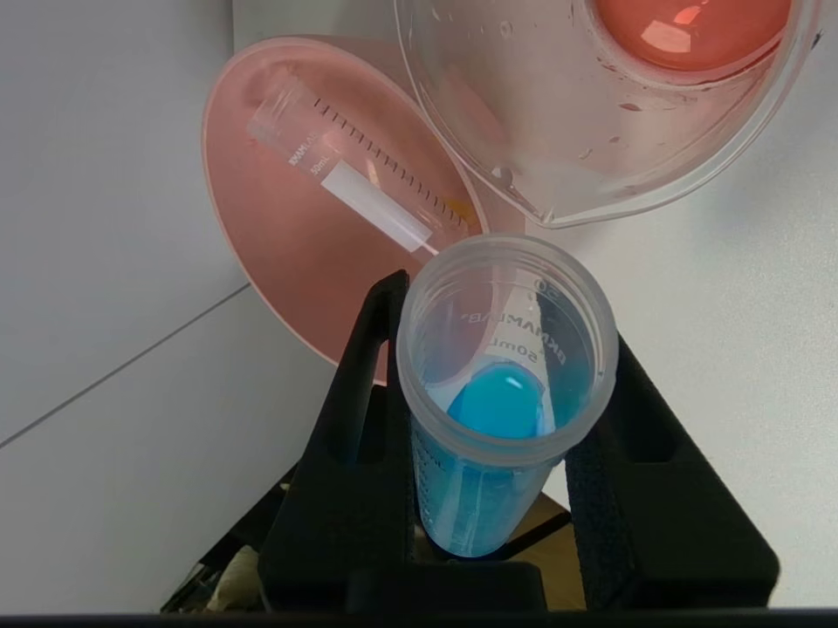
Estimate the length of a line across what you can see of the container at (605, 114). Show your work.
True size ≈ 7.1 cm
Edge pixels: (427, 114), (773, 114)
Size in the image = 773 − 427 = 346 px
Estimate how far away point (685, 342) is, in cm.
25.4
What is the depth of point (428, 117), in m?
0.13
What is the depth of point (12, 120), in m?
0.23
